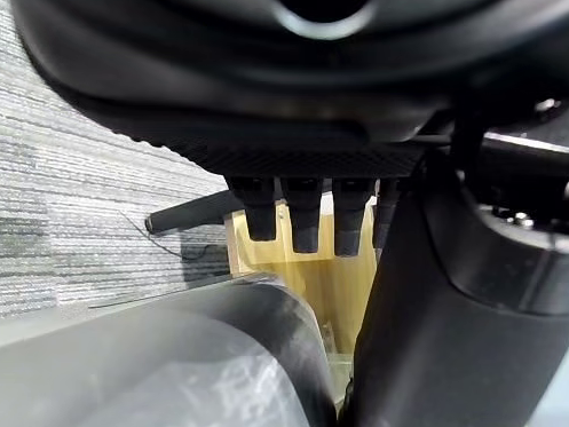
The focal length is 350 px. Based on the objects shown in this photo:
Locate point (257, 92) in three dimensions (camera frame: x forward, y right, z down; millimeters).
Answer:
(58, -4, -19)

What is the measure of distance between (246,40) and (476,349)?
0.201ft

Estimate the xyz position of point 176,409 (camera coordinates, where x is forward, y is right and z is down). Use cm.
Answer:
(6.4, -1.9, 3.6)

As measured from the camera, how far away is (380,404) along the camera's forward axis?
6.9 centimetres

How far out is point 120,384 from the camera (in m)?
0.07

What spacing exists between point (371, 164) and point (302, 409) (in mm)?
68

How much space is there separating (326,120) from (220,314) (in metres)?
0.06

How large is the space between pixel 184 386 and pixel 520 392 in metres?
0.06

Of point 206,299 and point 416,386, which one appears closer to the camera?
point 416,386

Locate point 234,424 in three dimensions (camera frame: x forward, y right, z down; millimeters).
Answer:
(70, -10, 43)

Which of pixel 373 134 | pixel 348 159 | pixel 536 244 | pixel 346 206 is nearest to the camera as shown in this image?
pixel 536 244

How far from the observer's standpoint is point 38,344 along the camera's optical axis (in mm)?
74

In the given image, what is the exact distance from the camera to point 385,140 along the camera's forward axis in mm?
75

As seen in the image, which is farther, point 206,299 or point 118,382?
point 206,299

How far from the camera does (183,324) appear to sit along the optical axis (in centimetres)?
7.7

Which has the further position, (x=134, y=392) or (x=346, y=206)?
(x=346, y=206)

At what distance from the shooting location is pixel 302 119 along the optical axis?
0.06 meters

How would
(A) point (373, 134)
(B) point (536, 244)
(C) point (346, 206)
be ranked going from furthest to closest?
(C) point (346, 206)
(A) point (373, 134)
(B) point (536, 244)

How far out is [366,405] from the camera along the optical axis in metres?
0.07

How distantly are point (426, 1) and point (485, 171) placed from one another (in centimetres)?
2.9

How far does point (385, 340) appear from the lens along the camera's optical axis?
2.60 inches

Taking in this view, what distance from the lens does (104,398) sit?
0.06 metres
